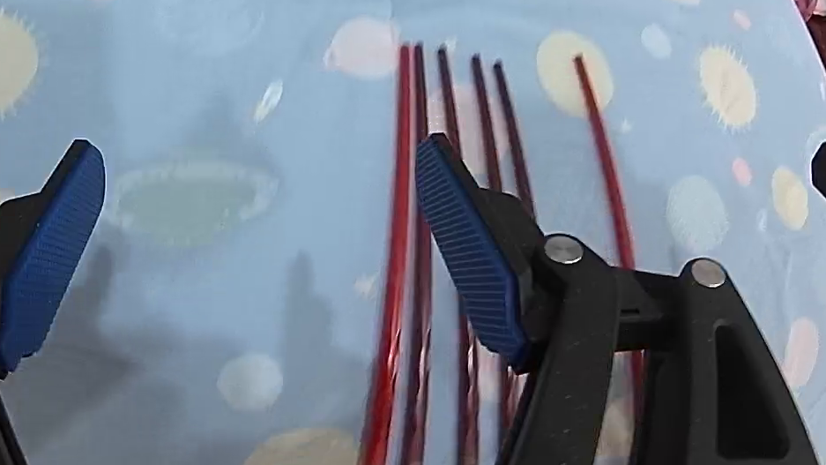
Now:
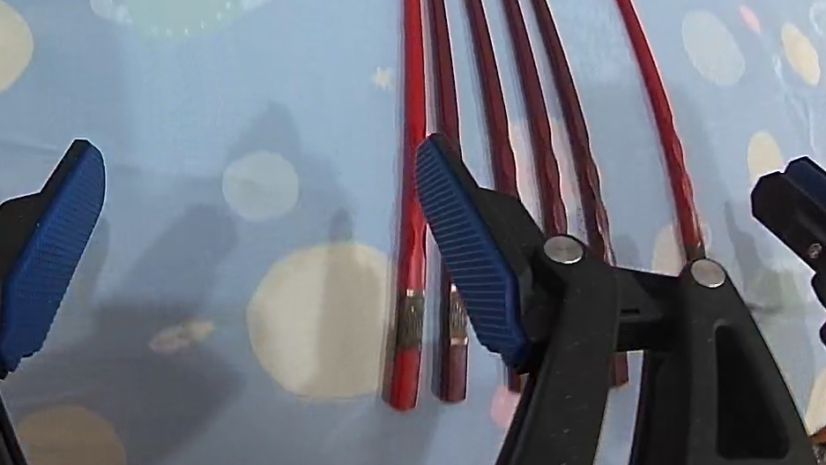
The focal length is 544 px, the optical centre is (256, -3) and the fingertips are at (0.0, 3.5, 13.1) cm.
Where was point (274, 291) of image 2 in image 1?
out of view
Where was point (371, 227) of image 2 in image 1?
[345, 415]
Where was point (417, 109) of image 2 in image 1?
[395, 316]
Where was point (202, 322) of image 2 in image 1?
out of view
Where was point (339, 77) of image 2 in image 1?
[327, 282]
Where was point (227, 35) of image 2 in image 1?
[226, 244]
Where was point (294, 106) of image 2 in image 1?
[283, 308]
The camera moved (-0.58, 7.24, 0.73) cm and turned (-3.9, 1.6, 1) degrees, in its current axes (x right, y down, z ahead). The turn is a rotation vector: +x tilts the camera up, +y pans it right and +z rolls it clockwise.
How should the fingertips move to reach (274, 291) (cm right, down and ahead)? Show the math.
In image 1: out of view, so can't triangulate
Depth by eye: about 14.9 cm
Right of the camera: about 0.5 cm
Down from the camera: about 9.0 cm
From the fingertips = (right, down, depth) - fingertips = (0.5, 9.0, 14.9) - (0.0, 3.5, 13.1) = (0.5, 5.5, 1.8) cm
Is that point where the fingertips would close? no
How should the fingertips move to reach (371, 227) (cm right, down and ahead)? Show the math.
In image 1: (345, 415)
Lens distortion: too large to triangulate
Depth by eye: about 16.3 cm
Right of the camera: about 3.7 cm
Down from the camera: about 7.5 cm
From the fingertips = (right, down, depth) - fingertips = (3.7, 7.5, 16.3) - (0.0, 3.5, 13.1) = (3.7, 4.0, 3.2) cm
Is that point where the fingertips would close? no
